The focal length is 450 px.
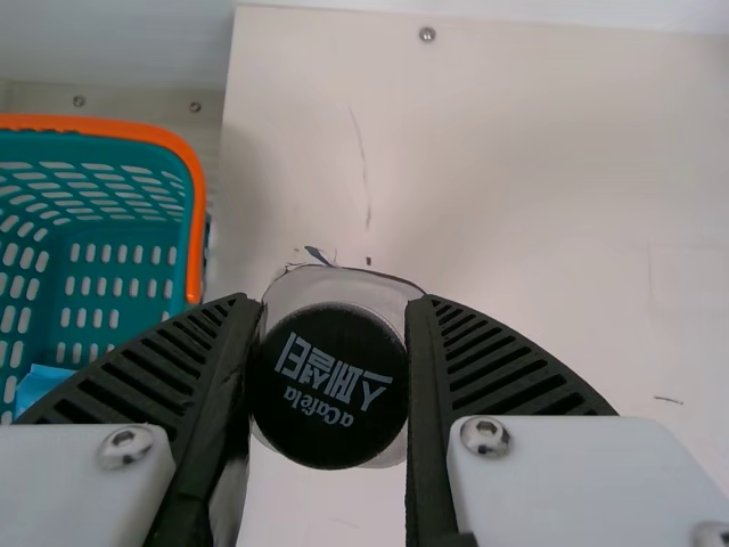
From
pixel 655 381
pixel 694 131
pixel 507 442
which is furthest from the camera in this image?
pixel 694 131

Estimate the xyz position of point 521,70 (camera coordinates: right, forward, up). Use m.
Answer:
(0.136, 0.382, 0.170)

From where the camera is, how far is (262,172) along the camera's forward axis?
0.36 meters

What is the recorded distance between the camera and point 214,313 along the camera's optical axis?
4.37 inches

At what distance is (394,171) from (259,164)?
111 mm

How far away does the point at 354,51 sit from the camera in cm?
38.1

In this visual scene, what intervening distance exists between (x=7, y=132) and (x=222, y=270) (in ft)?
0.61

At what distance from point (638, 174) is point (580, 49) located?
4.79 inches

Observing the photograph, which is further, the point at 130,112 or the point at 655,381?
the point at 130,112

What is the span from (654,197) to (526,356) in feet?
1.16

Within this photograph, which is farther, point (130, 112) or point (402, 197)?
point (130, 112)

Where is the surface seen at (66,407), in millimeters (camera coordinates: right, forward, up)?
(-54, 79, -25)

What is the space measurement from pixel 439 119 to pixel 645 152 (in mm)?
178

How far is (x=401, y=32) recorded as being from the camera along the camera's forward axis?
1.263ft

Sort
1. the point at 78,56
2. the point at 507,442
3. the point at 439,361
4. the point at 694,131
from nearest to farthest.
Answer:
the point at 507,442 < the point at 439,361 < the point at 694,131 < the point at 78,56

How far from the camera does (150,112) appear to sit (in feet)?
1.71

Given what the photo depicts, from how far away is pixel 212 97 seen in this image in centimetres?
52.5

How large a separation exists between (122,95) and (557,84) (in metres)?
0.48

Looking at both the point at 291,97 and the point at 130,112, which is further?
the point at 130,112

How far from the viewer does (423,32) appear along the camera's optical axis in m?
0.39

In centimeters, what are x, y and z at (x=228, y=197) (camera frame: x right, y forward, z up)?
(-11.0, 36.0, 5.6)

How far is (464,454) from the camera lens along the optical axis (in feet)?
0.21

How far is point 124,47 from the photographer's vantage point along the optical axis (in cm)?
44.9
